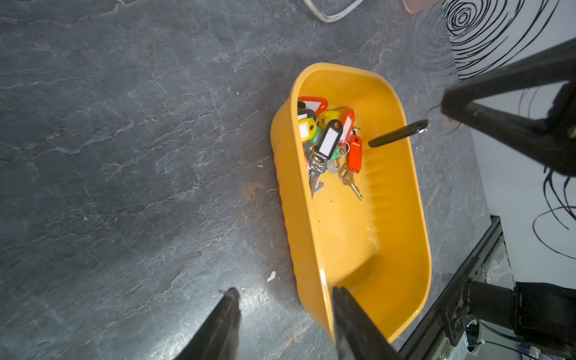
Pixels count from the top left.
> How far is the surface at 475,250 from where the picture was taken? (in mm) Digits only.
459
> What depth does the camera see the surface at 197,314 at? (in mm) Digits only.
166
> For this image, determine the depth of the surface at 341,208. (in mm) Digits only.
257
> what is distance of the surface at 393,143 to the camera
(in mm) Digits only.
249
> Camera distance of the surface at 498,182? (in mm) Digits only.
526
> Which is closer to where the photo was taken from, the surface at 198,18 or the surface at 445,322?
surface at 198,18
